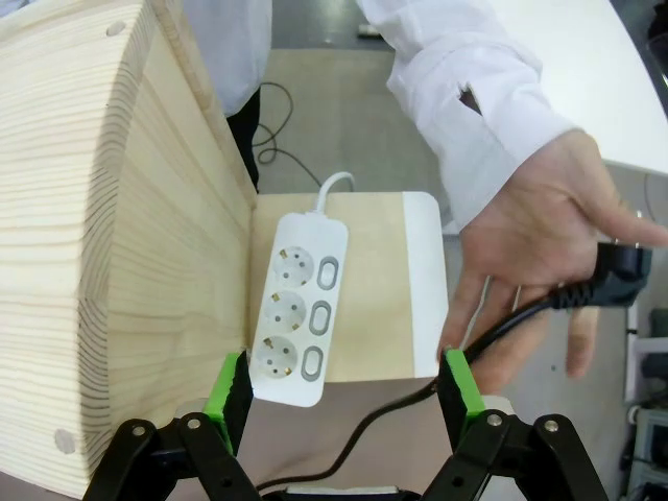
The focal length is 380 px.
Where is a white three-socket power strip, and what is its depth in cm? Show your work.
Pixel: (297, 310)
Edges: (281, 402), (315, 212)
Apparent size = sqrt((315 - 281)^2 + (402 - 212)^2) = 193 px
True size ≈ 17.8 cm
Distance from the camera = focal length * true size / apparent size = 380 * 17.8 / 193 = 35.0 cm
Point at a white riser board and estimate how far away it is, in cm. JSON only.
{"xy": [423, 282], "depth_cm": 38.2}
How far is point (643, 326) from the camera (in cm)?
135.4
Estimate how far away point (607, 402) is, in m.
1.275
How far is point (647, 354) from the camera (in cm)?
130.3
